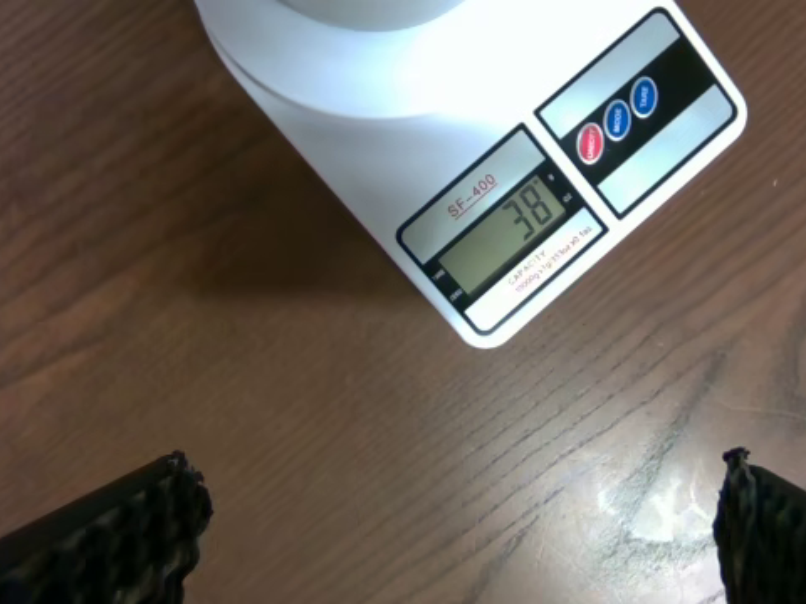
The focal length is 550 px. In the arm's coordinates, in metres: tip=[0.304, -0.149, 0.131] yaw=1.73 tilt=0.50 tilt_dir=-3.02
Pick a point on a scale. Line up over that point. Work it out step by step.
Scale: pixel (504, 123)
Spot straight below the gripper: (456, 394)
Offset right in the picture ≈ 0.017 m
Offset up in the picture ≈ 0.109 m
Picture right, in the arm's axes = (cos(yaw), sin(yaw)) = (cos(1.73), sin(1.73)) = (-0.159, 0.987)
Picture up, in the arm's axes = (-sin(yaw), cos(yaw)) = (-0.987, -0.159)
Move = offset right × picture right + offset up × picture up = 0.017 × (-0.159, 0.987) + 0.109 × (-0.987, -0.159) = (-0.110, -0.001) m
New position = tip + move = (0.304, -0.149) + (-0.110, -0.001) = (0.194, -0.150) m
Length of the move = √((-0.110)² + (-0.001)²) = 0.110 m
Already lined up (within 0.02 m)? 0.110 ≥ 0.02, so no
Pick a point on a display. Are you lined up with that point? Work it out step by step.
Display: pixel (531, 210)
Spot straight below the gripper: (456, 394)
Offset right in the picture ≈ 0.028 m
Offset up in the picture ≈ 0.075 m
Picture right, in the arm's axes = (cos(yaw), sin(yaw)) = (cos(1.73), sin(1.73)) = (-0.159, 0.987)
Picture up, in the arm's axes = (-sin(yaw), cos(yaw)) = (-0.987, -0.159)
Move = offset right × picture right + offset up × picture up = 0.028 × (-0.159, 0.987) + 0.075 × (-0.987, -0.159) = (-0.078, 0.016) m
New position = tip + move = (0.304, -0.149) + (-0.078, 0.016) = (0.226, -0.133) m
Length of the move = √((-0.078)² + 0.016²) = 0.080 m
Lined up (within 0.02 m)? 0.080 ≥ 0.02, so no
